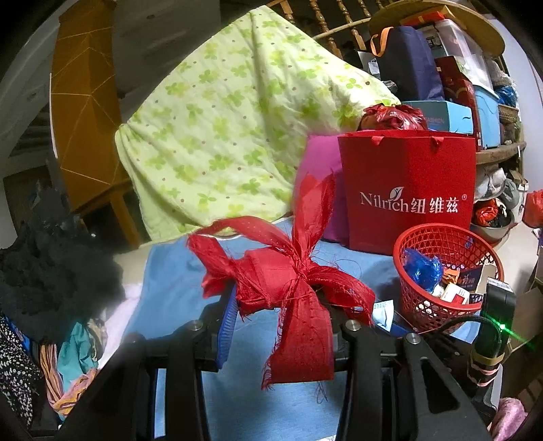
Looking at the red Nilrich paper bag at (407, 190) and the basket at (407, 305), the one further back is the red Nilrich paper bag.
From the viewpoint of this photo, the blue cloth at (237, 389) is 29.1 cm away.
Measured from the camera, the closer of pixel (143, 217) and the frayed red ribbon bow at (288, 282) is the frayed red ribbon bow at (288, 282).
The green floral quilt at (230, 135) and the red Nilrich paper bag at (407, 190) sit about 96.2 cm from each other.
Of the green floral quilt at (230, 135) and pixel (321, 201), the more distant from the viewpoint is the green floral quilt at (230, 135).
